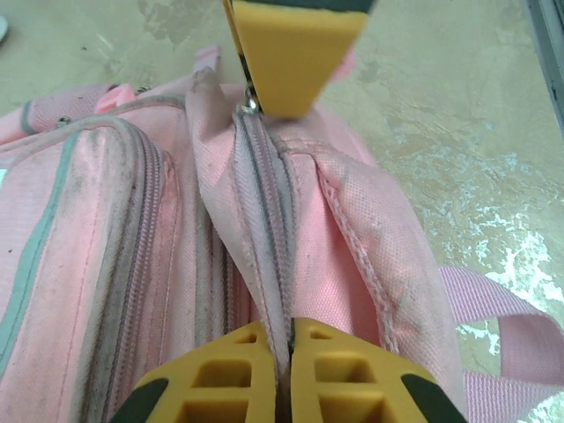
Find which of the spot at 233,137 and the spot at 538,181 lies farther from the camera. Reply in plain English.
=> The spot at 538,181 is the more distant one.
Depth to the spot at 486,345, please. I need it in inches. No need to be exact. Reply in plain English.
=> About 7 inches.
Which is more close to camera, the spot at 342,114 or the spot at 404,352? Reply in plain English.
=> I'd say the spot at 404,352.
